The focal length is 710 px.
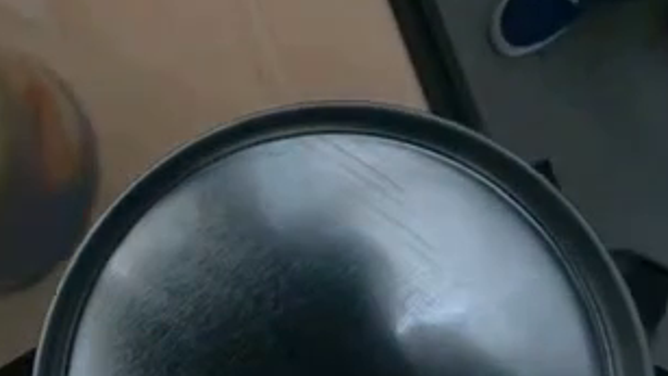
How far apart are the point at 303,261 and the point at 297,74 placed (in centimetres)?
26.5

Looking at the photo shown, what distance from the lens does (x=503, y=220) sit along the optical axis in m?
0.08

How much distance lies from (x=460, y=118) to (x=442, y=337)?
0.27m

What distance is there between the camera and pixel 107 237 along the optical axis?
0.275ft

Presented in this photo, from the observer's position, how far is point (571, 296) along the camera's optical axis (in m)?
0.08

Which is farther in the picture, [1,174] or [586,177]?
[586,177]

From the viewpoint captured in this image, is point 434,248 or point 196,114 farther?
point 196,114

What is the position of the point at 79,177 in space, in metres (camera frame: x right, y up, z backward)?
(-0.067, 0.003, -0.181)

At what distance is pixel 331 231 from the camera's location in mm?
84

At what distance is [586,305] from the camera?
81mm

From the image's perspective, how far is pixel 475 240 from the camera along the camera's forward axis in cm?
8.3

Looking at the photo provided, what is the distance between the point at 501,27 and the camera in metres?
1.22

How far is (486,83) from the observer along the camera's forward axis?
4.041 feet

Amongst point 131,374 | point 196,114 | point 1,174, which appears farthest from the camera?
point 196,114

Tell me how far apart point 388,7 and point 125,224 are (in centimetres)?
28.2

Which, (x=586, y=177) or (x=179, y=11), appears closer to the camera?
(x=179, y=11)

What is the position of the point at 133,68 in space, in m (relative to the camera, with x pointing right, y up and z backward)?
(-0.096, 0.057, -0.335)

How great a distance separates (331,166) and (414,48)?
272mm

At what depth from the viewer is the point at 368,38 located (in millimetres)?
345

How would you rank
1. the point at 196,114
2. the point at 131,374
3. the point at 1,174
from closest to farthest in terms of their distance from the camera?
the point at 131,374
the point at 1,174
the point at 196,114

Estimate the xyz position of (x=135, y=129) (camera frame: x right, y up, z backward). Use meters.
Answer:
(-0.095, 0.028, -0.333)

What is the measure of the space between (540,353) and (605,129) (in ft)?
4.05

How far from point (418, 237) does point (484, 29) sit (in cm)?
120.9
